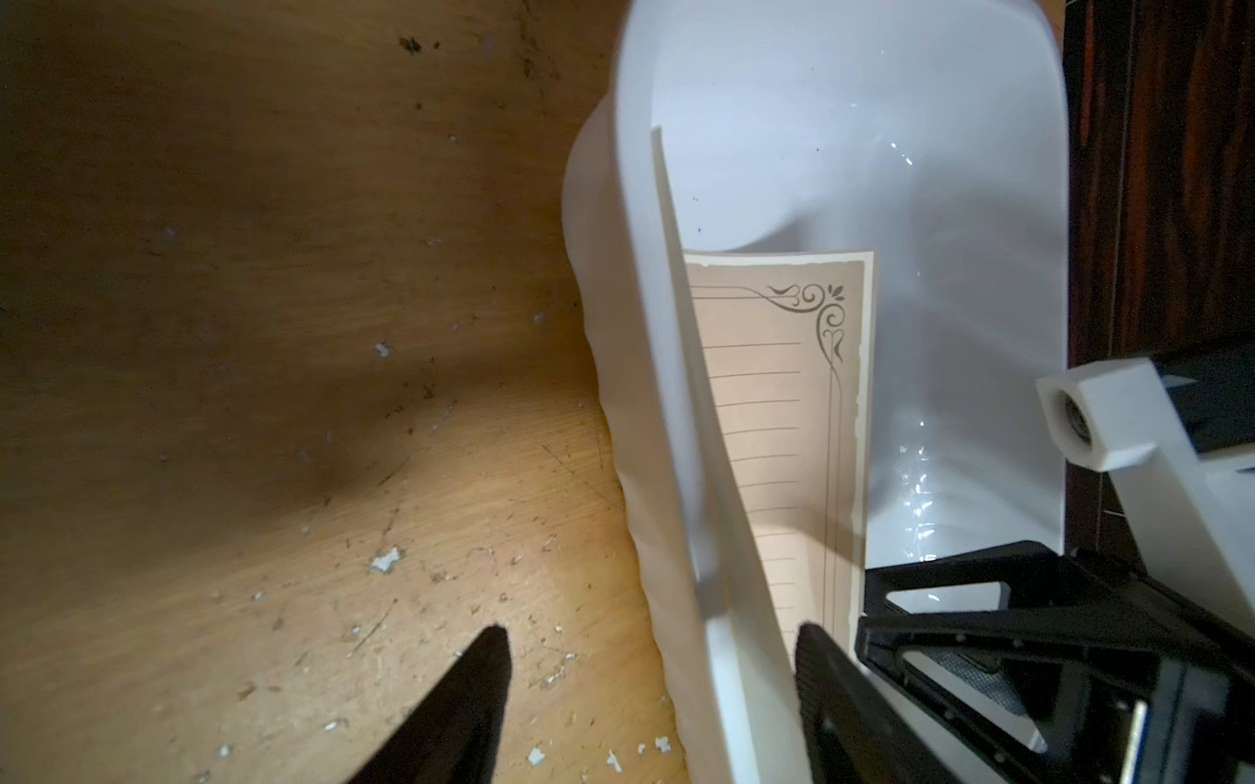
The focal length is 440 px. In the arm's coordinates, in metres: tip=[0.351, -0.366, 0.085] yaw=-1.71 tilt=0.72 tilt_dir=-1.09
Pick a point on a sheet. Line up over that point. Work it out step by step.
Sheet: at (767, 408)
Spot straight below the gripper: (529, 541)
Offset right in the image ≈ 0.110 m
Offset up in the image ≈ 0.038 m
Image right, in the arm's axes = (cos(yaw), sin(yaw)) = (cos(-1.71), sin(-1.71)) = (-0.139, -0.990)
Image up, in the arm's axes = (-sin(yaw), cos(yaw)) = (0.990, -0.139)
Move = offset right × image right + offset up × image up = 0.110 × (-0.139, -0.990) + 0.038 × (0.990, -0.139) = (0.022, -0.114) m
Goal = tip + move = (0.351, -0.366) + (0.022, -0.114) = (0.373, -0.480) m
Length of the move = √(0.022² + (-0.114)²) = 0.116 m
Lined up to begin with (within 0.02 m)? 0.116 ≥ 0.02, so no
